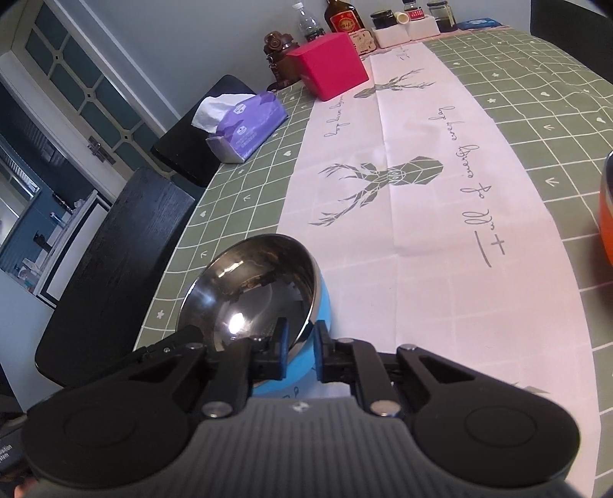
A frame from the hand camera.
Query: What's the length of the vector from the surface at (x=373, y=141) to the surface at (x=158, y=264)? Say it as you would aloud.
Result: forty centimetres
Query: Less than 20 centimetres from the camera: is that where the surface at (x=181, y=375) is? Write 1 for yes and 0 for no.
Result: 1
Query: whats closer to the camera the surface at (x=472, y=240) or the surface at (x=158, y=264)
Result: the surface at (x=472, y=240)
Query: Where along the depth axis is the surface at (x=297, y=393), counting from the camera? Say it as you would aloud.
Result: twenty-one centimetres
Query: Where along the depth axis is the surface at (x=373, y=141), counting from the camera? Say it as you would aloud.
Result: thirty-six centimetres
